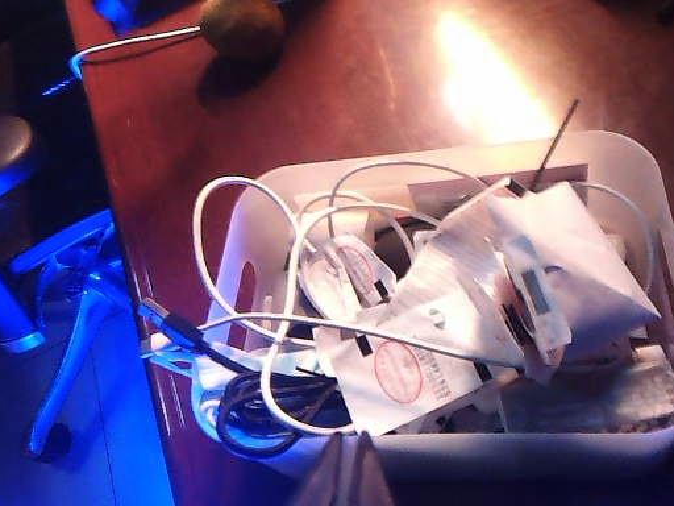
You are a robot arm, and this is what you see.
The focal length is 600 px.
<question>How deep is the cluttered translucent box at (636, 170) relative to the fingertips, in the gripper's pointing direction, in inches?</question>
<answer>8.2 in in the pointing direction.</answer>
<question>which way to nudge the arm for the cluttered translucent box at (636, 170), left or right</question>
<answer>Right, that's it.</answer>
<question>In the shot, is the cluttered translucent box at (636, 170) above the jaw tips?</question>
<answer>Yes.</answer>
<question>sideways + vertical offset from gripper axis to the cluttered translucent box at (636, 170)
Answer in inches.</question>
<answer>Shift 4.7 in right and 2.3 in down.</answer>
